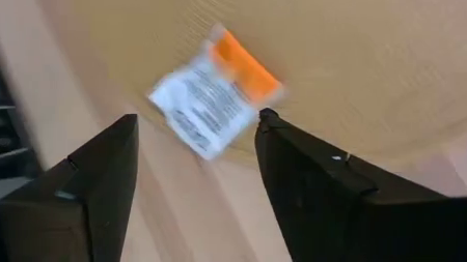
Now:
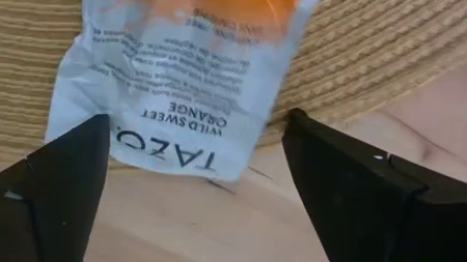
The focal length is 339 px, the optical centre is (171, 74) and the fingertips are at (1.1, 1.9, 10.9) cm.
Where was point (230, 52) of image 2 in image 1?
[238, 102]
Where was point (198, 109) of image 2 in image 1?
[213, 118]
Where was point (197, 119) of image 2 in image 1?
[211, 122]
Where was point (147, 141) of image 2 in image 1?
[186, 121]
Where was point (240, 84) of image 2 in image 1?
[234, 116]
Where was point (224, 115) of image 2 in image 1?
[222, 125]
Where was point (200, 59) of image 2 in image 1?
[226, 99]
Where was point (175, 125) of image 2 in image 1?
[201, 120]
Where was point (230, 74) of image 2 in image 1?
[233, 110]
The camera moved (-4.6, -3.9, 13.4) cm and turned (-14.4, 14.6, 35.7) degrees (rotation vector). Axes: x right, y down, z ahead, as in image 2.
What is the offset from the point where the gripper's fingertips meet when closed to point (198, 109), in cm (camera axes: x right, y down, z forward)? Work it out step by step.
In image 1: (213, 118)
Lens distortion: small
Corrected for the turn = (213, 118) rotated by (14.4, -14.6, -35.7) degrees = (123, 31)
Parallax in y = 31 - 109 = -78 px
Pixels from centre = 31 - 74 = -43 px
Depth = (focal length * move down - pixels from centre * move ahead) / parallax = (339 * (-3.9) - (-43) * 13.4) / (-78) = (-1322.1 - (-576.2)) / (-78) = -745.9 / (-78) = 9.6 cm
Right of the camera = (x - centre x) * depth / focal length = (198 - 171) * 9.6 / 339 = 0.8 cm
Down from the camera = (y - centre y) * depth / focal length = (109 - 74) * 9.6 / 339 = 1.0 cm
From the fingertips = (right, down, depth) - fingertips = (0.8, 1.0, 9.6) - (1.1, 1.9, 10.9) = (-0.3, -0.9, -1.3) cm
Between the fingers? maybe
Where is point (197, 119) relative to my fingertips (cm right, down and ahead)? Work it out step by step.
In image 1: (211, 122)
Lens distortion: small
Corrected for the turn = (211, 122) rotated by (14.4, -14.6, -35.7) degrees = (124, 35)
Parallax in y = 35 - 119 = -84 px
Pixels from centre = 35 - 74 = -39 px
Depth = (focal length * move down - pixels from centre * move ahead) / parallax = (339 * (-3.9) - (-39) * 13.4) / (-84) = (-1322.1 - (-522.6)) / (-84) = -799.5 / (-84) = 9.5 cm
Right of the camera = (x - centre x) * depth / focal length = (197 - 171) * 9.5 / 339 = 0.7 cm
Down from the camera = (y - centre y) * depth / focal length = (119 - 74) * 9.5 / 339 = 1.3 cm
From the fingertips = (right, down, depth) - fingertips = (0.7, 1.3, 9.5) - (1.1, 1.9, 10.9) = (-0.4, -0.6, -1.4) cm
Between the fingers? maybe
